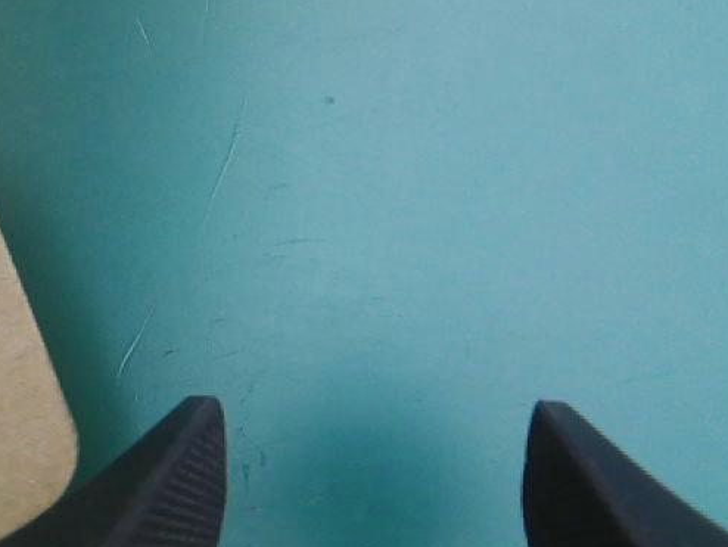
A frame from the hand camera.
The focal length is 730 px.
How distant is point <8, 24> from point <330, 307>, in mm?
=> Around 160 millimeters.
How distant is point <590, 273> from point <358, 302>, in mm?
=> Around 81 millimeters.
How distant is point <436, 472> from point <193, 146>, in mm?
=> Around 140 millimeters.
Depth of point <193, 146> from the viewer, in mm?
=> Around 260 millimeters.
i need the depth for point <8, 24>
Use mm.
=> Around 270 millimeters.
